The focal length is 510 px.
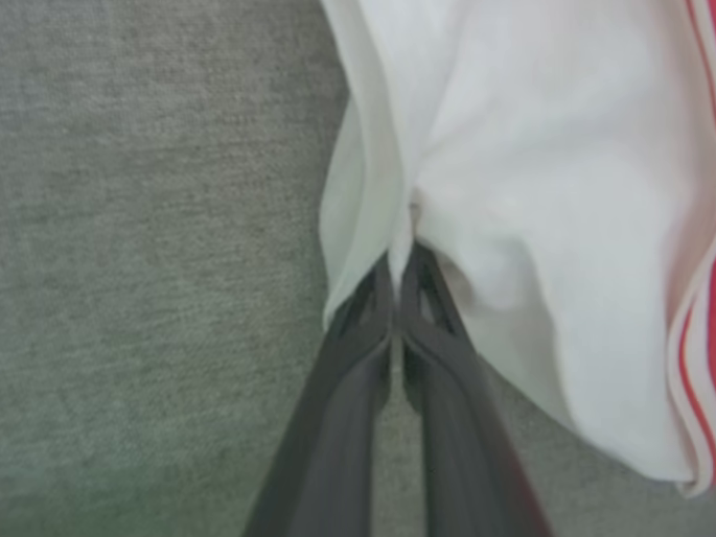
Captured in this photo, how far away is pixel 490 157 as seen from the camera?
9.8cm

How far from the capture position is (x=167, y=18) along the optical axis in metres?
0.085

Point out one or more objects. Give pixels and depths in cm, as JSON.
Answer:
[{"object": "white sleeve", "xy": [535, 126], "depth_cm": 10.0}]

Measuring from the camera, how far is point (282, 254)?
97 millimetres

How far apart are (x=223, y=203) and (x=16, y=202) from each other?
0.033 meters

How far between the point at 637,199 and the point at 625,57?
31mm

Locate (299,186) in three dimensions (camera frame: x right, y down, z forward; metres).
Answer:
(-0.011, -0.016, 0.095)

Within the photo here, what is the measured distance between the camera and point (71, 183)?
0.282 ft

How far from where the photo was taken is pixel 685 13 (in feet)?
0.342

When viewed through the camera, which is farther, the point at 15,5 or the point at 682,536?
the point at 682,536

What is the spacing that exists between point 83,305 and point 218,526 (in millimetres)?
50

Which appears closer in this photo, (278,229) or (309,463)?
(309,463)

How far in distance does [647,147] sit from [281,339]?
88 mm

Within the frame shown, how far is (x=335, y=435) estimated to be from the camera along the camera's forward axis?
0.066 metres

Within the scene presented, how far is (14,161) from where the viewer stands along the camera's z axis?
0.273 ft

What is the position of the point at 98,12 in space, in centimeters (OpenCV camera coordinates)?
(-4.3, -4.3, 8.3)

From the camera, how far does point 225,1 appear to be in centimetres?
8.7

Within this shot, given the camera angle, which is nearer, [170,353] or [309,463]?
[309,463]
